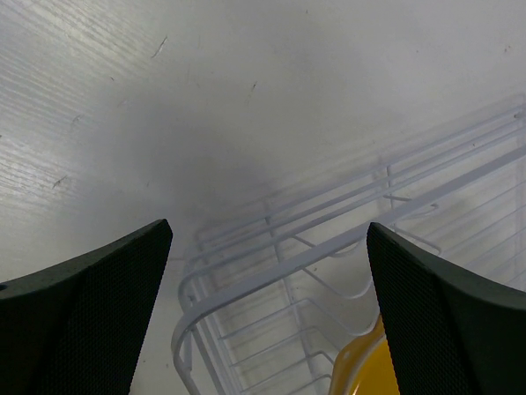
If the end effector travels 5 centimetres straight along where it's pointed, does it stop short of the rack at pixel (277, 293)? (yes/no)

no

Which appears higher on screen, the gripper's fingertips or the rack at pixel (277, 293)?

the gripper's fingertips

